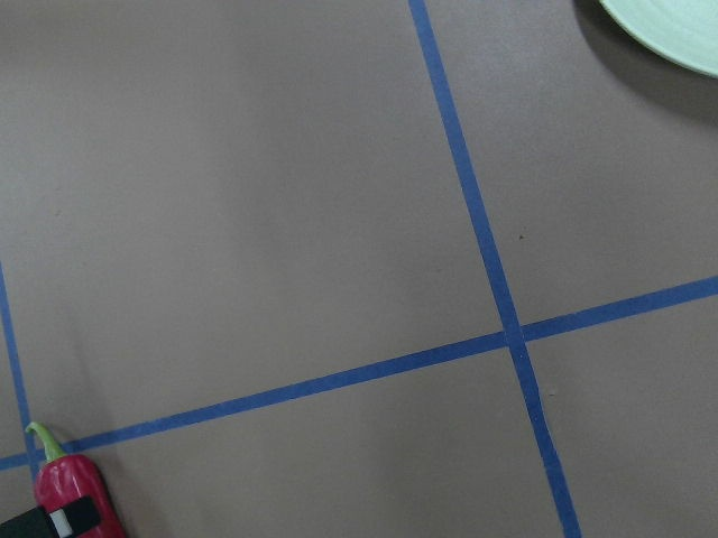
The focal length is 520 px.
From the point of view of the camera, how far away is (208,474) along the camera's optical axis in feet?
1.24

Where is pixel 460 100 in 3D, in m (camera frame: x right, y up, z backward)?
(0.066, 0.109, -0.337)

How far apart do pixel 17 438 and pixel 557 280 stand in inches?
17.45

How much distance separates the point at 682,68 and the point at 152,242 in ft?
1.23

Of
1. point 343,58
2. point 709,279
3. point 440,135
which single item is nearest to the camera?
point 709,279

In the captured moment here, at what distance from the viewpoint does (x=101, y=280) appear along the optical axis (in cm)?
41.3

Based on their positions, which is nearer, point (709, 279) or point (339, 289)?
point (709, 279)

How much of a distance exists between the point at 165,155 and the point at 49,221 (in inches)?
4.82

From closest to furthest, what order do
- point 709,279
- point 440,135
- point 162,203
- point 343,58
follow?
point 709,279 < point 440,135 < point 343,58 < point 162,203

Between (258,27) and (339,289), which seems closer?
(339,289)

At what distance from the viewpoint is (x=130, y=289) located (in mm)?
404

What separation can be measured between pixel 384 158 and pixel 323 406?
174 millimetres

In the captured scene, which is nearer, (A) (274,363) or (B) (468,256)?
(B) (468,256)

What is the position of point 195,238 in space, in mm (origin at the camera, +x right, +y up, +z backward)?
(-123, 22, -390)

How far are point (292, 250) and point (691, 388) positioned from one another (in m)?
0.26

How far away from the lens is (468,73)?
33.6 cm

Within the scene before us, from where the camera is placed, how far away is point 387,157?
34.9cm

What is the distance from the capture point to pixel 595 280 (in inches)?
12.13

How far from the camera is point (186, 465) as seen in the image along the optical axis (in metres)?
0.38

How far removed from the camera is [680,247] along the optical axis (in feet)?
0.97

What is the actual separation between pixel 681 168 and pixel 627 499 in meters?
0.19

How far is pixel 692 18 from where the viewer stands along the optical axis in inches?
11.53

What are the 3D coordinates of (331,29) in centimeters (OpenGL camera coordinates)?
(-2.0, 16.8, -36.6)
